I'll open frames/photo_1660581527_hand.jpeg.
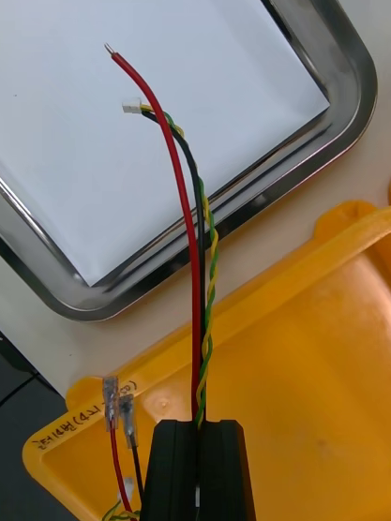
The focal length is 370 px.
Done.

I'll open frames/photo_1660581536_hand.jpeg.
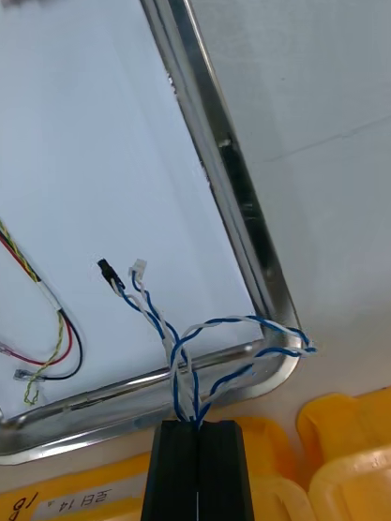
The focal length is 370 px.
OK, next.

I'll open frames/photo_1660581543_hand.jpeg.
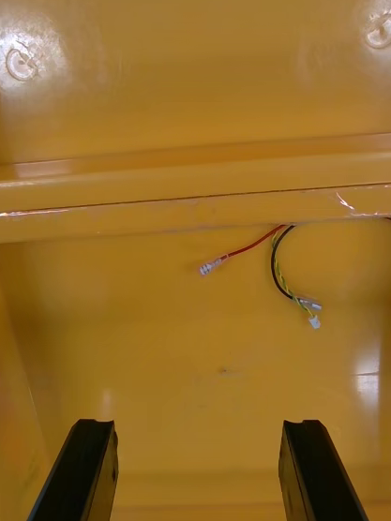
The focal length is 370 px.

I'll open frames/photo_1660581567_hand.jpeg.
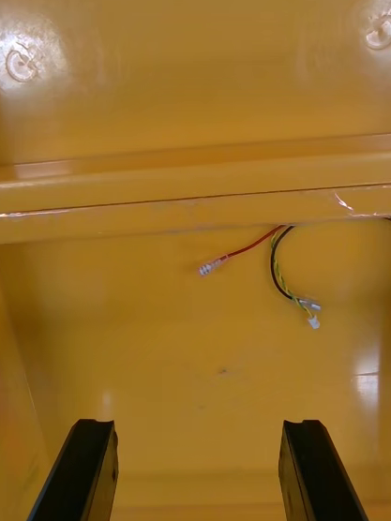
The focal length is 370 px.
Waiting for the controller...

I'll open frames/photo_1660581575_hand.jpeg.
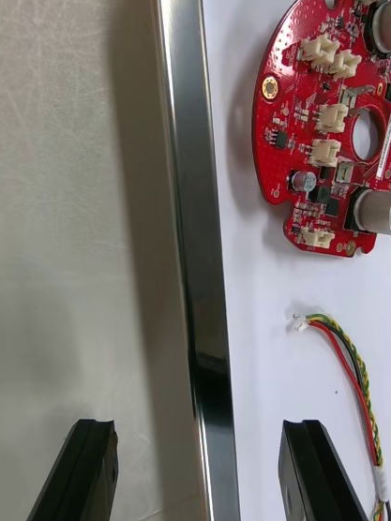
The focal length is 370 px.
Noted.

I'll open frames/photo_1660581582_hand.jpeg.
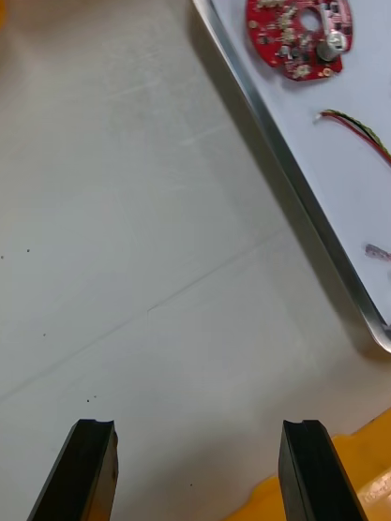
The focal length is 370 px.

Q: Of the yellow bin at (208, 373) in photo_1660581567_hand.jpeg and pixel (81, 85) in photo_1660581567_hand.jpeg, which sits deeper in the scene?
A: The more distant is the yellow bin at (208, 373) in photo_1660581567_hand.jpeg.
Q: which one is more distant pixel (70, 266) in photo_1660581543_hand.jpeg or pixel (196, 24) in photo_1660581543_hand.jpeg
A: I think pixel (70, 266) in photo_1660581543_hand.jpeg.
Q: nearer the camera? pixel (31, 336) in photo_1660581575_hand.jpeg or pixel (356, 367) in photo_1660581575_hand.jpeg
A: Pixel (31, 336) in photo_1660581575_hand.jpeg is nearer the lens.
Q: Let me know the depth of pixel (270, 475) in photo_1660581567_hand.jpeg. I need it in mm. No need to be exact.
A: Close to 316 millimetres.
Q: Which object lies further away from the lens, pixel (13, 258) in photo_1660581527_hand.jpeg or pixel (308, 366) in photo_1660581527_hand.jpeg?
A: My answer is pixel (308, 366) in photo_1660581527_hand.jpeg.
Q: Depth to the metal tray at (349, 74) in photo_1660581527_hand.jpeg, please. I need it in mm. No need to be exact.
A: The metal tray at (349, 74) in photo_1660581527_hand.jpeg sits about 208 millimetres away.
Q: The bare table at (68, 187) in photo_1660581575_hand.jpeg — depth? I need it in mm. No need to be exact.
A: The bare table at (68, 187) in photo_1660581575_hand.jpeg sits about 107 millimetres away.
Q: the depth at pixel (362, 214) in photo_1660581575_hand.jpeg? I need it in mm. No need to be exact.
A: That's 135 millimetres.
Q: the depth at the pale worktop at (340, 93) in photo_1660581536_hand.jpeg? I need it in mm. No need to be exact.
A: Approximately 222 millimetres.
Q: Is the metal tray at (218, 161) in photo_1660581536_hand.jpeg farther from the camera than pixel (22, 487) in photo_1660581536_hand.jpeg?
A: Nope
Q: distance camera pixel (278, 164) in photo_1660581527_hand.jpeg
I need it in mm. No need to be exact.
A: Approximately 237 millimetres.
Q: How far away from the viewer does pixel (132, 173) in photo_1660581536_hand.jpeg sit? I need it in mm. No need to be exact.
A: It's about 239 millimetres away.
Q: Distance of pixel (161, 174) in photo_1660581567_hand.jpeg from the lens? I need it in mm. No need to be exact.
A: Its depth is about 171 millimetres.
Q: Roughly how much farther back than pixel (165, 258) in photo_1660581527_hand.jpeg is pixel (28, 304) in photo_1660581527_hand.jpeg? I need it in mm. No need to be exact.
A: About 51 millimetres further away.
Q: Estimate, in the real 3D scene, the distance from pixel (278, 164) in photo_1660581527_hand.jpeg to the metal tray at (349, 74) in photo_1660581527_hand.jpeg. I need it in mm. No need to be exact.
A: approx 64 millimetres
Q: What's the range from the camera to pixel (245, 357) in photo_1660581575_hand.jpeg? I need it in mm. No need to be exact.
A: Depth: 140 millimetres.
